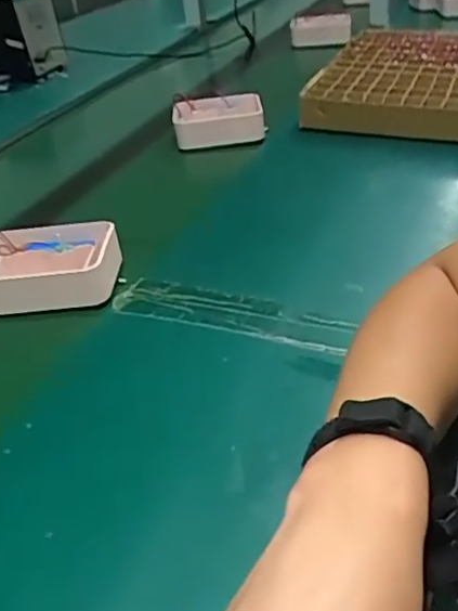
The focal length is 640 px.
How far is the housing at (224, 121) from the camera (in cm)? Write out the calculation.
Edge pixels: (173, 126), (264, 116)
Actual size ≈ 13.9 cm
Size in the image = √((264 - 173)² + (126 - 116)²) = 92 px
Distance = focal length · actual size / size in the image = 640 · 13.9 / 92 = 96.7 cm
